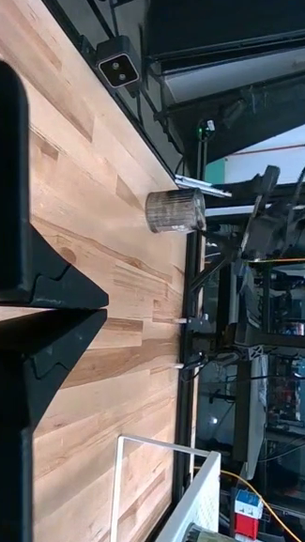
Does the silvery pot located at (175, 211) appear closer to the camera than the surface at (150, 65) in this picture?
yes

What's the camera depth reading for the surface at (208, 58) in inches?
approx. 102.4 inches

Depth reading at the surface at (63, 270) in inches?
approx. 2.8 inches

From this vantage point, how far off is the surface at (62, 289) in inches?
approx. 2.8 inches

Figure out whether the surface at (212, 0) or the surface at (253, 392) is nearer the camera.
the surface at (253, 392)

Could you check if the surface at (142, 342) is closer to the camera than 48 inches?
yes

